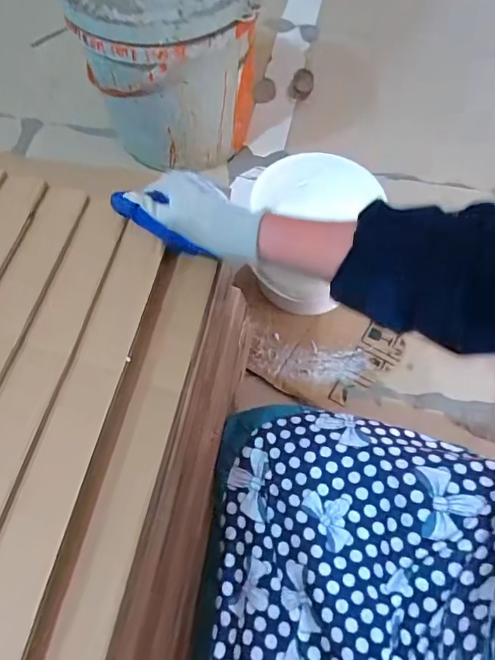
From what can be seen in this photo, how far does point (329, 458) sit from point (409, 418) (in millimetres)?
331

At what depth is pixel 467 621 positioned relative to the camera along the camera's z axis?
39.6cm

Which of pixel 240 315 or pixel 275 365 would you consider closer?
pixel 240 315

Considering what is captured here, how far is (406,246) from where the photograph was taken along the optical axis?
1.181 feet

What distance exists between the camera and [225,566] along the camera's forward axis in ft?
1.575

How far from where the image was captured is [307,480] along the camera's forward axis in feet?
1.639

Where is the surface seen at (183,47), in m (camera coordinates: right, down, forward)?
(-0.100, -0.441, 0.703)

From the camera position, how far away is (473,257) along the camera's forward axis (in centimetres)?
34.2

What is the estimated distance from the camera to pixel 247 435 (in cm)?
53.6

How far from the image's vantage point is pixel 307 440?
52.1 centimetres

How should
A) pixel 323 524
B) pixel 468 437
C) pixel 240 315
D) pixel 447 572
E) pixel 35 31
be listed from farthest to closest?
pixel 35 31 > pixel 468 437 > pixel 240 315 > pixel 323 524 > pixel 447 572

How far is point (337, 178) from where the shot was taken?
0.730m

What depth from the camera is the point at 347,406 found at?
77.4 centimetres

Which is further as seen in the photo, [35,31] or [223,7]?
[35,31]

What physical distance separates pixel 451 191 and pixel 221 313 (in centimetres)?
70.7

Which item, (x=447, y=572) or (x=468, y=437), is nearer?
(x=447, y=572)

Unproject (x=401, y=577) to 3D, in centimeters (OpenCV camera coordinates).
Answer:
(14.7, 23.6, 46.3)

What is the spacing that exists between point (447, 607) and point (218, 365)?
0.993 ft

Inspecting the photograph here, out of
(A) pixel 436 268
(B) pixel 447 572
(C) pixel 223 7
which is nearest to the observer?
(A) pixel 436 268

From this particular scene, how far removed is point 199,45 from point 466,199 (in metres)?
0.632

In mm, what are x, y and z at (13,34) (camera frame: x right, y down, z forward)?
(-774, -979, 1494)

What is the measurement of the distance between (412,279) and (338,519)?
262 mm

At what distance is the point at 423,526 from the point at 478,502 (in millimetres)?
56
